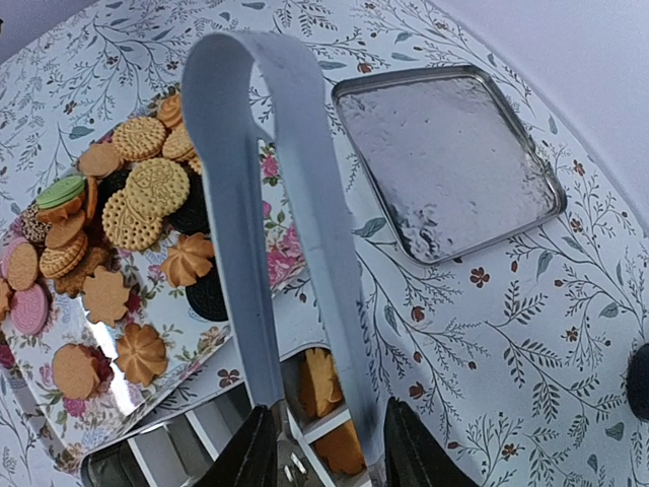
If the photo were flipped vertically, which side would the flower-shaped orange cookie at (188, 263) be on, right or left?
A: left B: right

A

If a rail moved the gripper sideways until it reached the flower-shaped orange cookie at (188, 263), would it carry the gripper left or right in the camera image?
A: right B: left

B

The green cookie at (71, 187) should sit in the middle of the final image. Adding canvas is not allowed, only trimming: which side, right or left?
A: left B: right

B

